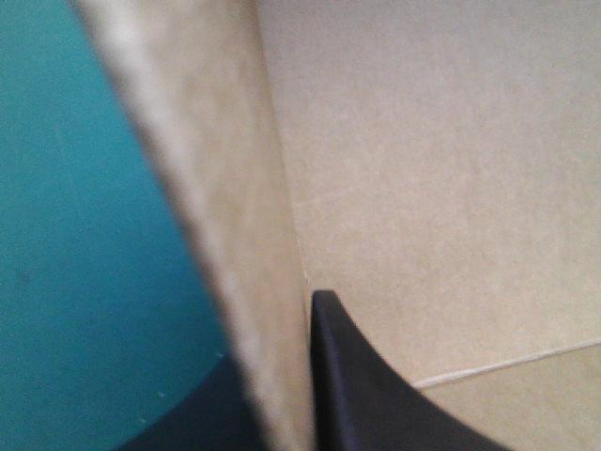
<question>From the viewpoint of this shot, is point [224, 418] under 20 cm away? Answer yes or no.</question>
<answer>yes</answer>
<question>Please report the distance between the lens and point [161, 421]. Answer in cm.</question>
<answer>6.6</answer>
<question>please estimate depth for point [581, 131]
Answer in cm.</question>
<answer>19.3</answer>
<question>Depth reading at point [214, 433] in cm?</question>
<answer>6.1</answer>
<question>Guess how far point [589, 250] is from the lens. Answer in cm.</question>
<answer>19.2</answer>
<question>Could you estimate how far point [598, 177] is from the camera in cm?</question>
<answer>19.1</answer>
